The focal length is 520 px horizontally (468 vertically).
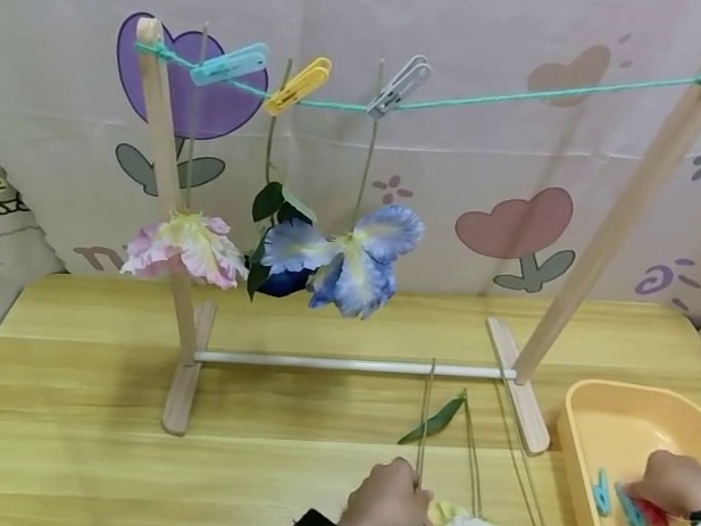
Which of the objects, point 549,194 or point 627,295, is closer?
point 549,194

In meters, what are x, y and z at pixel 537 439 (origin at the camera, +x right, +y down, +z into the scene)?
(0.218, 0.230, 0.622)

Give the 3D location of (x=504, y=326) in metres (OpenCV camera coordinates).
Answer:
(0.214, 0.099, 0.740)

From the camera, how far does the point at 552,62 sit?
51.5 cm

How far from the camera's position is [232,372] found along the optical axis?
0.66 metres

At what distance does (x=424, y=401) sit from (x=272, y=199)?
355 mm

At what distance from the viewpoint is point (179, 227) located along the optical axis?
447mm

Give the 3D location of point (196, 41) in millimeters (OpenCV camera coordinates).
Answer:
(-143, -227, 477)

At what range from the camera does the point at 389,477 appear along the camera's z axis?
505mm

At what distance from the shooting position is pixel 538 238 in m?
0.71

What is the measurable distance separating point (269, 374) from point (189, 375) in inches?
3.95

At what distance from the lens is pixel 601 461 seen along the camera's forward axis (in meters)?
0.62

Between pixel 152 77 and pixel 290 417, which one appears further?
pixel 290 417

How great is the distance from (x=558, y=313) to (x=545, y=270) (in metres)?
0.21

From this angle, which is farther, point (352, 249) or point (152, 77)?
point (352, 249)

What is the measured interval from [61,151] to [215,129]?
0.572 feet

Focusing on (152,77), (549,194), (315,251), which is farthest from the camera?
(549,194)

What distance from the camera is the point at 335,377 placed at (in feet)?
2.17

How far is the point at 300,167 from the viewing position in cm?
59.6

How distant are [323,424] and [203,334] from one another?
21.5cm

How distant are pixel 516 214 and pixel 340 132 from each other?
0.26 meters

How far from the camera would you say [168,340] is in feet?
2.28

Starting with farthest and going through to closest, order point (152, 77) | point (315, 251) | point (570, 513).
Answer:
point (570, 513), point (315, 251), point (152, 77)
